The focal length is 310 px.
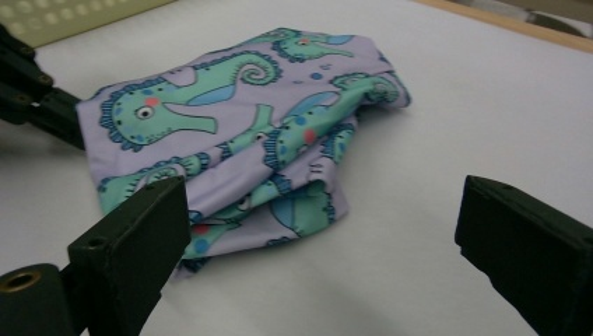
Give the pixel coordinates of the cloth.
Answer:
(238, 119)

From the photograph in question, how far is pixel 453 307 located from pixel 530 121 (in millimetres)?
188

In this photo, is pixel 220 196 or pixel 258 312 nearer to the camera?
pixel 258 312

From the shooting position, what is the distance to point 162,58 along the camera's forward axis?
0.998 ft

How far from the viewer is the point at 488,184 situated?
87mm

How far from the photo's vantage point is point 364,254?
167mm

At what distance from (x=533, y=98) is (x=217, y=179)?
28.5 cm

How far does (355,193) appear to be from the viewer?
0.638ft

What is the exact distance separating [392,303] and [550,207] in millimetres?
95

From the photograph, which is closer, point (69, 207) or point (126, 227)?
point (126, 227)

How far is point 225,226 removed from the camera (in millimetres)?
170

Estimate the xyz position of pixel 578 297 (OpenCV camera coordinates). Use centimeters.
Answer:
(5.8, 2.7, 6.2)

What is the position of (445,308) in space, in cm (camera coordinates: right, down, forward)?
(7.3, 6.9, 14.8)

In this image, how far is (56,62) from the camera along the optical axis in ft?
0.967

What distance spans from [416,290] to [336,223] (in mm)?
54

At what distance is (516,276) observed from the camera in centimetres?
7.6

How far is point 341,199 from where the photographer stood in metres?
0.189

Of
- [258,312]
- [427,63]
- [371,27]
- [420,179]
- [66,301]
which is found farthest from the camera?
[371,27]
